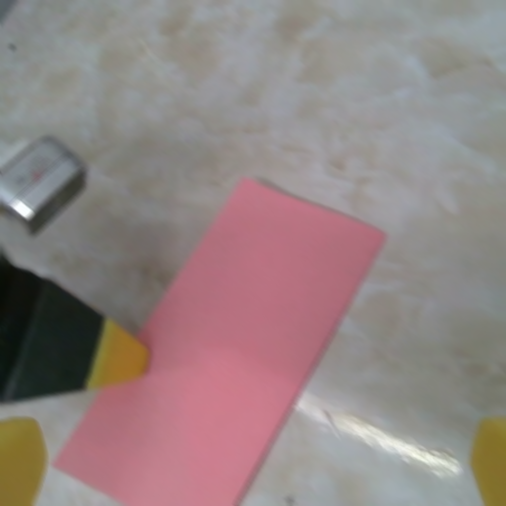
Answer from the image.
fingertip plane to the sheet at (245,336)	13.7 cm
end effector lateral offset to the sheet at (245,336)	Left 0.6 cm
